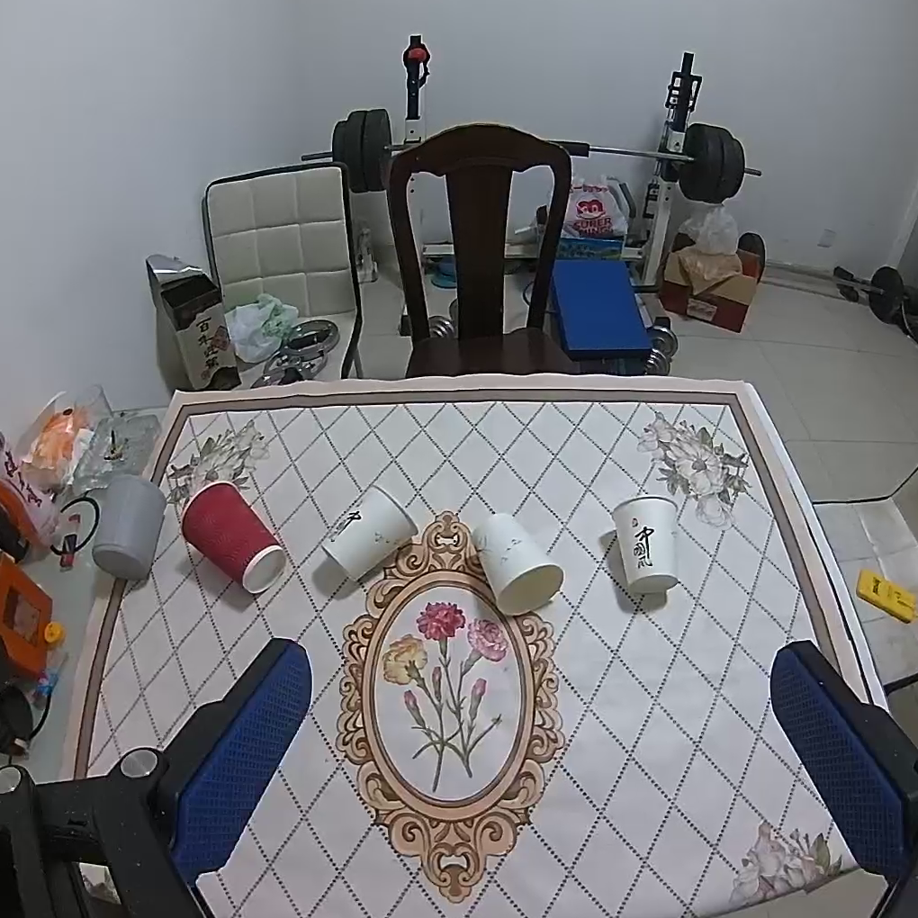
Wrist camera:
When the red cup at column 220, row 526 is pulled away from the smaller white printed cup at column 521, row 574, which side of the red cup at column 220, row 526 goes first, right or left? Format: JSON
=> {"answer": "left"}
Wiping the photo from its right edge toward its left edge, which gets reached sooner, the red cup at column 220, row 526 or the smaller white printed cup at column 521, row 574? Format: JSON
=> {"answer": "the smaller white printed cup"}
